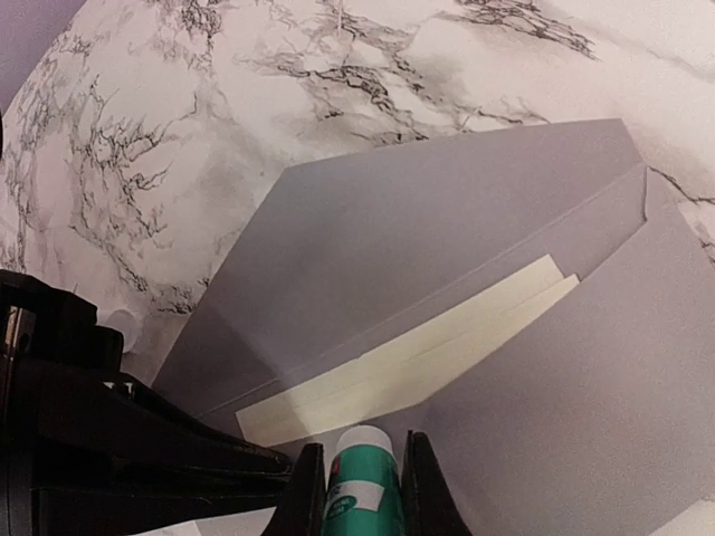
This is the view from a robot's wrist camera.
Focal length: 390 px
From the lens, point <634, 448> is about 8.9cm away.
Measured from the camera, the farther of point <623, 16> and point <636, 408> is point <623, 16>.
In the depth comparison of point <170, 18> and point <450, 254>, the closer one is point <450, 254>.
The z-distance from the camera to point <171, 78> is 19.9cm.
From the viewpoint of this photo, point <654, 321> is 9.6cm away.
